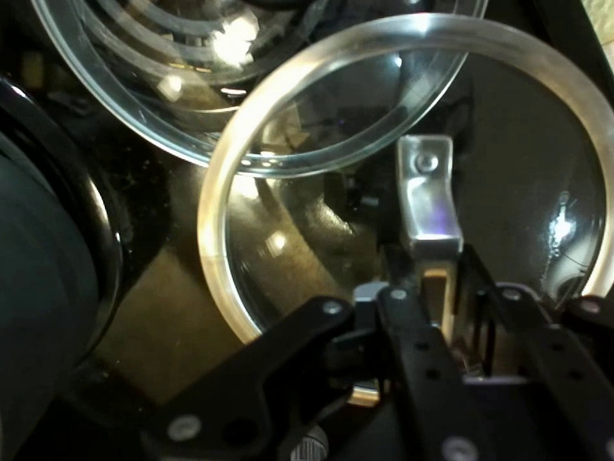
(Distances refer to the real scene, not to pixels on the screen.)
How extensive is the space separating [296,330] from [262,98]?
0.09 metres

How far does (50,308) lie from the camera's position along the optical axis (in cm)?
22.2

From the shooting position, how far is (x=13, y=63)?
0.851 feet

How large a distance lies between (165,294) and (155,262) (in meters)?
0.02

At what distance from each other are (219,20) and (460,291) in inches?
7.09

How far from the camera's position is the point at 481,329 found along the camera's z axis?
0.14 m

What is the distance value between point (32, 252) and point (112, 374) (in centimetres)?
14.4

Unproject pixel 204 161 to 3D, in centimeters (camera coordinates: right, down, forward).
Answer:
(-5.0, -3.4, 23.7)

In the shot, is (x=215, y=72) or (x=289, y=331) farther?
(x=215, y=72)

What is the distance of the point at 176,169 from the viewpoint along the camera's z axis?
280 millimetres

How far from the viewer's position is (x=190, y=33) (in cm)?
24.3

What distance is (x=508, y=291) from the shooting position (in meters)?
0.13

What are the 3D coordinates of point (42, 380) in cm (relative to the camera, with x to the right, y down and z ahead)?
(-11.5, 6.6, 21.6)

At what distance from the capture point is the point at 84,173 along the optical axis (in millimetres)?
275

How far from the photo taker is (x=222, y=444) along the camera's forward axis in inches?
3.26

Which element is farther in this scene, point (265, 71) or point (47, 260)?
point (265, 71)

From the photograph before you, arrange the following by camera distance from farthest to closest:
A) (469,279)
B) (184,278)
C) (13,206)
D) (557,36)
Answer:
1. (184,278)
2. (557,36)
3. (13,206)
4. (469,279)

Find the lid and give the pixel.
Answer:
(350,198)
